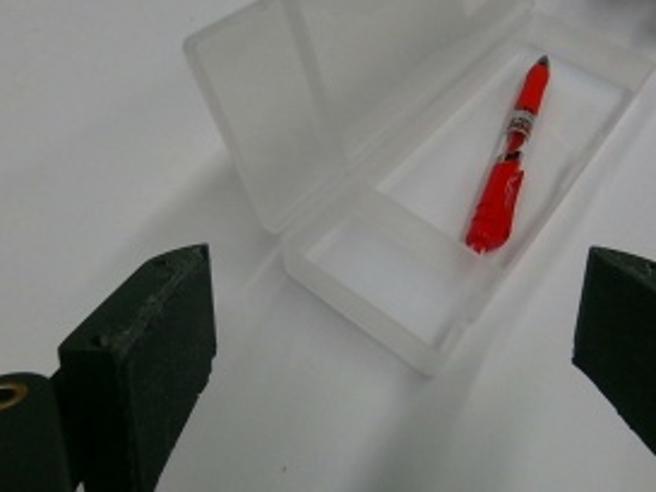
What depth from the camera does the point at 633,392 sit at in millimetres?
84

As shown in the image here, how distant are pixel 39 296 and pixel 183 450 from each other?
8.2cm

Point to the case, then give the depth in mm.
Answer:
(371, 267), 208 mm

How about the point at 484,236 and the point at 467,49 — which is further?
the point at 467,49

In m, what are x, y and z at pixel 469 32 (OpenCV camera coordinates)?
(0.070, -0.105, 0.251)

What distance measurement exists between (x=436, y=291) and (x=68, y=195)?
15.9 centimetres

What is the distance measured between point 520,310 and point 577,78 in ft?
0.525

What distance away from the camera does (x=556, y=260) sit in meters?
0.212

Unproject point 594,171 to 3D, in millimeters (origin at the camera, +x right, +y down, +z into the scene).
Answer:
(128, -36, 243)

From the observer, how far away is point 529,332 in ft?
0.633

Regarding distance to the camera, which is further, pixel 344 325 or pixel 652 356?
pixel 344 325

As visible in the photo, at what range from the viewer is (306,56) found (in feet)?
0.586

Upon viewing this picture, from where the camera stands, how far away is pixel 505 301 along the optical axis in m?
0.201

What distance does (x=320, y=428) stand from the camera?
0.171 meters

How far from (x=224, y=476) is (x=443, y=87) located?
0.630 feet

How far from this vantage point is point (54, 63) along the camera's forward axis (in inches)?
10.86

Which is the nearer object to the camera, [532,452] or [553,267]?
[532,452]

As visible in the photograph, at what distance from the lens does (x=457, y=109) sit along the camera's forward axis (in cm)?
26.6
